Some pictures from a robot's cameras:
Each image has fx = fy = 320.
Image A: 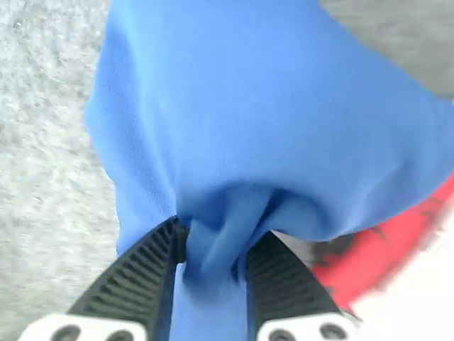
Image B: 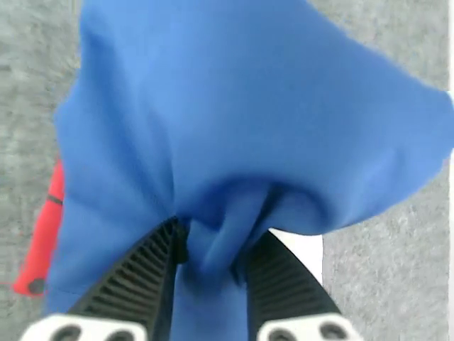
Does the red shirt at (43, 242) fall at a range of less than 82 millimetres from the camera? No.
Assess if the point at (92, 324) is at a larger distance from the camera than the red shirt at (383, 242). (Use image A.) No.
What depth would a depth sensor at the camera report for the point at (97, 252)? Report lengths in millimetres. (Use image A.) 248
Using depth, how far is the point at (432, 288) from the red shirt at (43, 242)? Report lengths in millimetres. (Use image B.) 381
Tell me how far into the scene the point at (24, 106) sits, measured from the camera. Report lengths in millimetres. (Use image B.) 213
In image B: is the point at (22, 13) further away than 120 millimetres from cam Yes.
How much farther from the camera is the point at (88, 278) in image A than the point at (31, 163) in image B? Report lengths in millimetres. 41
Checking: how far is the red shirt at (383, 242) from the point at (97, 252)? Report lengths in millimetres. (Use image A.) 204
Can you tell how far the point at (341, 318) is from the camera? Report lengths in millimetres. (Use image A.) 78
